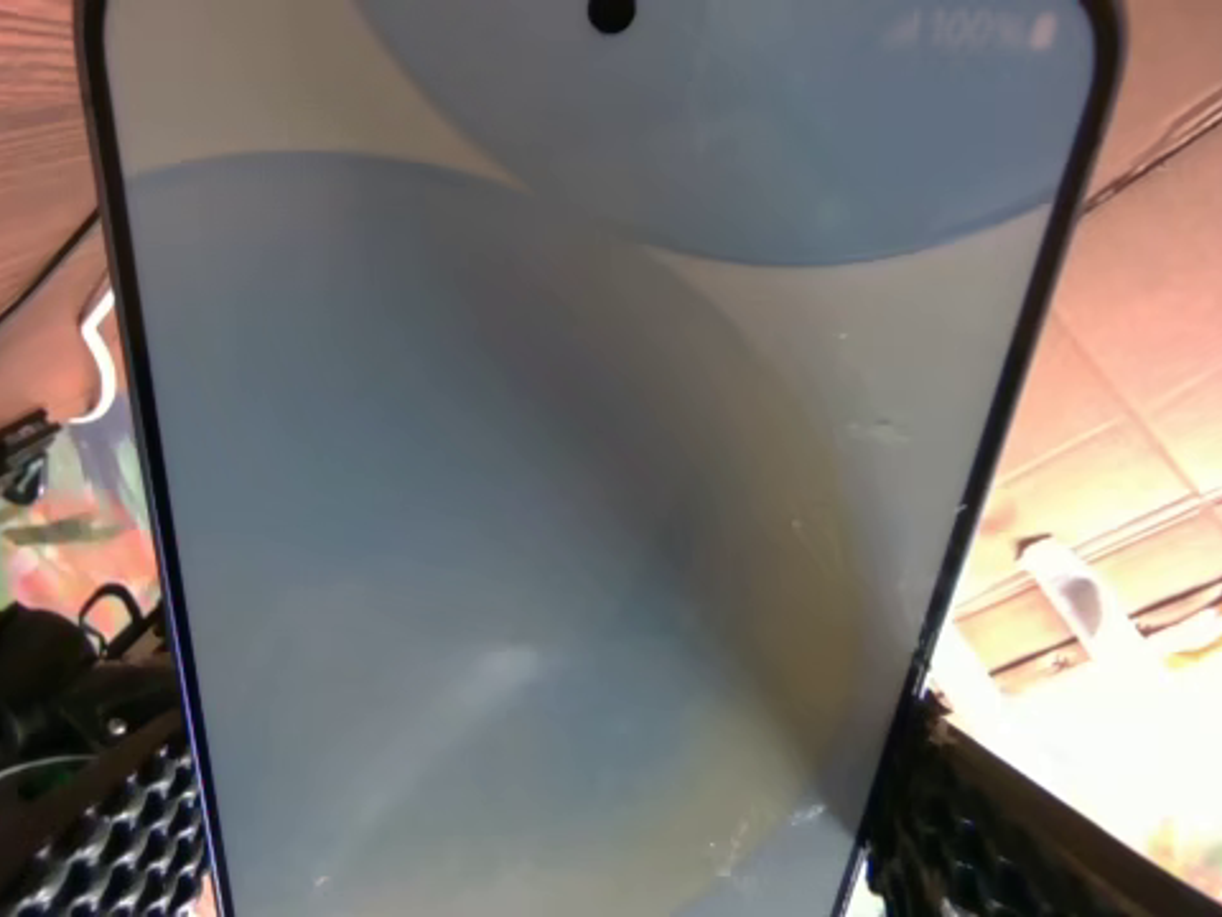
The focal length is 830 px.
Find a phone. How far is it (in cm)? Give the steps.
Location: (584, 266)
Edges: (143, 458), (994, 458)
Size in the image = 994 - 143 = 851 px
Physical size ~ 7.5 cm
Depth = focal length * physical size / size in the image = 830 * 7.5 / 851 = 7.3 cm
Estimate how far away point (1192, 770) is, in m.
0.886
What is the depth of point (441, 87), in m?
0.061
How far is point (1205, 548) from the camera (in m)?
0.798
